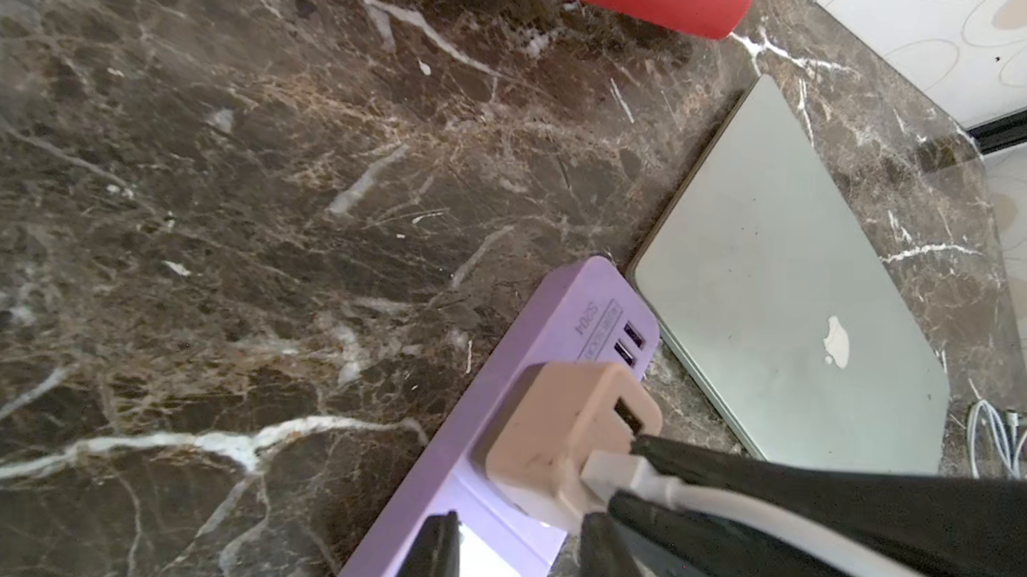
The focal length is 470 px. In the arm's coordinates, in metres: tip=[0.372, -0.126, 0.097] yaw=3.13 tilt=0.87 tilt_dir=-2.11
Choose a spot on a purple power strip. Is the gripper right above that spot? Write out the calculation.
Purple power strip: pixel (584, 319)
Spot straight below the gripper: (401, 485)
Gap right in the image ≈ 0.063 m
Gap up in the image ≈ 0.055 m
Image right, in the arm's axes = (cos(yaw), sin(yaw)) = (cos(3.13), sin(3.13)) = (-1.000, 0.012)
Image up, in the arm's axes = (-sin(yaw), cos(yaw)) = (-0.012, -1.000)
Move = gap right * image right + gap up * image up = 0.063 * (-1.000, 0.012) + 0.055 * (-0.012, -1.000) = (-0.064, -0.054) m
New position = tip + move = (0.372, -0.126) + (-0.064, -0.054) = (0.308, -0.180) m
Distance to move = sqrt((-0.064)^2 + (-0.054)^2) = 0.084 m
Lined up (within 0.02 m)? 0.084 >= 0.02, so no
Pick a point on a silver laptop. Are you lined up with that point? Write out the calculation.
Silver laptop: pixel (759, 276)
Spot straight below the gripper: (401, 485)
Gap right in the image ≈ 0.213 m
Gap up in the image ≈ 0.094 m
Image right, in the arm's axes = (cos(yaw), sin(yaw)) = (cos(3.13), sin(3.13)) = (-1.000, 0.012)
Image up, in the arm's axes = (-sin(yaw), cos(yaw)) = (-0.012, -1.000)
Move = gap right * image right + gap up * image up = 0.213 * (-1.000, 0.012) + 0.094 * (-0.012, -1.000) = (-0.214, -0.091) m
New position = tip + move = (0.372, -0.126) + (-0.214, -0.091) = (0.158, -0.217) m
Distance to move = sqrt((-0.214)^2 + (-0.091)^2) = 0.233 m
Lined up (within 0.02 m)? 0.233 >= 0.02, so no
